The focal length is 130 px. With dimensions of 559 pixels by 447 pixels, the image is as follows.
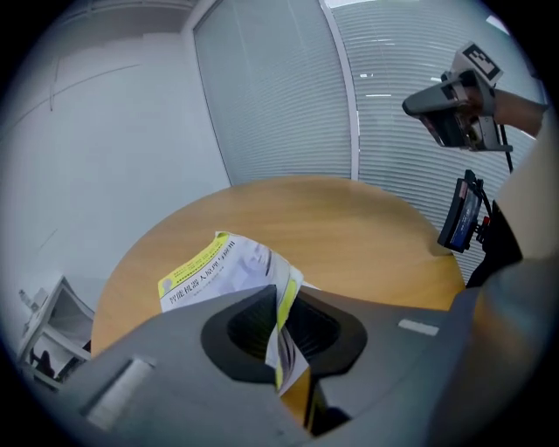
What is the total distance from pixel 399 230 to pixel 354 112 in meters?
0.543

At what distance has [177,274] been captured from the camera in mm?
208

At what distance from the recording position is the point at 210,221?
16.12 inches

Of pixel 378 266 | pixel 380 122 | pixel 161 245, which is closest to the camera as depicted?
pixel 378 266

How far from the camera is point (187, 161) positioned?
3.406ft

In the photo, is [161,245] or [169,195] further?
[169,195]

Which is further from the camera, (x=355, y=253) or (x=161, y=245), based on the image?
(x=161, y=245)

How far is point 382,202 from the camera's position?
1.042 feet

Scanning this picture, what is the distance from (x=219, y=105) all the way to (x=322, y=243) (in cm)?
127.0

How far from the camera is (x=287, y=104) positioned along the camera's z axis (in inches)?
22.81

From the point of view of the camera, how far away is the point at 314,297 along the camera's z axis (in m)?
0.082

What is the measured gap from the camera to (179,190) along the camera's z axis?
42.50 inches

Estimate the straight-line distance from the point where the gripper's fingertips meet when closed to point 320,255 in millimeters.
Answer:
126

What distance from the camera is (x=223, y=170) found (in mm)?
1190

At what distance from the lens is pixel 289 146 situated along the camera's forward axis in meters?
0.722

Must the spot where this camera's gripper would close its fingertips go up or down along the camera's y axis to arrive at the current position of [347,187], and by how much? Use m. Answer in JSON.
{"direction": "up", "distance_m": 0.181}

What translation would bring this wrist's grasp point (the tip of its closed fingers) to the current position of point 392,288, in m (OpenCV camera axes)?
(0.149, 0.039, 0.028)

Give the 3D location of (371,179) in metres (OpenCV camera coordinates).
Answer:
(0.455, -0.210, 0.555)

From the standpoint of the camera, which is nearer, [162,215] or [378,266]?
[378,266]

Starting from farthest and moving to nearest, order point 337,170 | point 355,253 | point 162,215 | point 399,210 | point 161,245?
point 162,215, point 337,170, point 161,245, point 399,210, point 355,253

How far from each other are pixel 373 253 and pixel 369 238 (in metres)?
0.038

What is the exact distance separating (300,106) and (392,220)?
2.263ft

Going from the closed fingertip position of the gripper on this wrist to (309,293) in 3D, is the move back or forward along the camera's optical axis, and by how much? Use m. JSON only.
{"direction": "back", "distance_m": 0.022}

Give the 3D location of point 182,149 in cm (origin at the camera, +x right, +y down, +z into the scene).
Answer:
(-90.7, -67.7, 97.8)

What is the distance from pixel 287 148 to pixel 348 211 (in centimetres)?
60.9

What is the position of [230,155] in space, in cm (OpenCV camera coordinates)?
(-43.3, -58.6, 105.6)

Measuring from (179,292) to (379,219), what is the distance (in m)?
0.424
